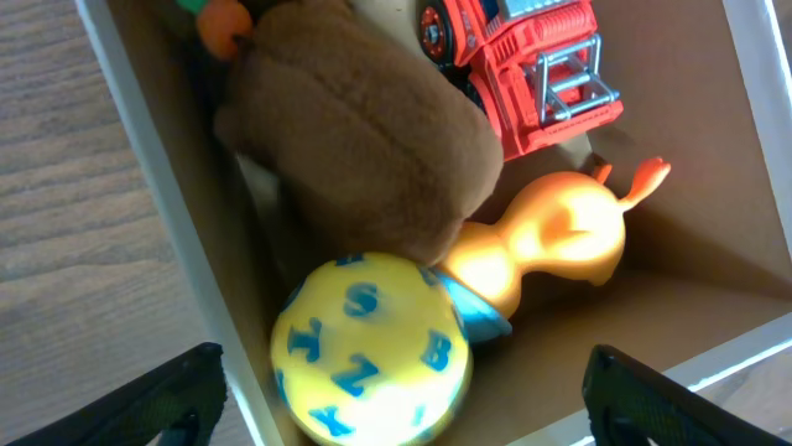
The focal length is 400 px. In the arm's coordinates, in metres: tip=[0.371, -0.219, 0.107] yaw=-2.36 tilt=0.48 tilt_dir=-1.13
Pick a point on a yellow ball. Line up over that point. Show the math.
Yellow ball: pixel (373, 361)
Where the gripper would land: (383, 338)
Offset right in the image ~ -0.003 m
Offset up in the image ~ -0.006 m
Image right, in the arm's axes = (cos(yaw), sin(yaw)) = (cos(-2.36), sin(-2.36)) = (-0.710, -0.704)
Image up, in the arm's axes = (-sin(yaw), cos(yaw)) = (0.704, -0.710)
Move = offset right * image right + offset up * image up = -0.003 * (-0.710, -0.704) + (-0.006) * (0.704, -0.710) = (-0.002, 0.006) m
Goal = tip + move = (0.371, -0.219) + (-0.002, 0.006) = (0.369, -0.213) m
Distance to move = sqrt((-0.002)**2 + 0.006**2) = 0.006 m
Already lined up (within 0.02 m)? 0.006 < 0.02, so yes
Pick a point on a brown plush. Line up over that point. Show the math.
Brown plush: pixel (342, 113)
Where the gripper would land: (383, 338)
Offset right in the image ~ -0.012 m
Offset up in the image ~ 0.068 m
Image right, in the arm's axes = (cos(yaw), sin(yaw)) = (cos(-2.36), sin(-2.36)) = (-0.710, -0.704)
Image up, in the arm's axes = (-sin(yaw), cos(yaw)) = (0.704, -0.710)
Move = offset right * image right + offset up * image up = -0.012 * (-0.710, -0.704) + 0.068 * (0.704, -0.710) = (0.056, -0.040) m
Goal = tip + move = (0.371, -0.219) + (0.056, -0.040) = (0.427, -0.259) m
Distance to move = sqrt(0.056**2 + (-0.040)**2) = 0.069 m
Already lined up (within 0.02 m)? 0.069 >= 0.02, so no
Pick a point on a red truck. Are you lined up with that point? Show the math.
Red truck: pixel (526, 42)
Where the gripper would land: (383, 338)
Offset right in the image ~ 0.056 m
Offset up in the image ~ 0.101 m
Image right, in the arm's axes = (cos(yaw), sin(yaw)) = (cos(-2.36), sin(-2.36)) = (-0.710, -0.704)
Image up, in the arm's axes = (-sin(yaw), cos(yaw)) = (0.704, -0.710)
Move = offset right * image right + offset up * image up = 0.056 * (-0.710, -0.704) + 0.101 * (0.704, -0.710) = (0.031, -0.111) m
Goal = tip + move = (0.371, -0.219) + (0.031, -0.111) = (0.402, -0.330) m
Distance to move = sqrt(0.031**2 + (-0.111)**2) = 0.115 m
Lined up (within 0.02 m)? 0.115 >= 0.02, so no
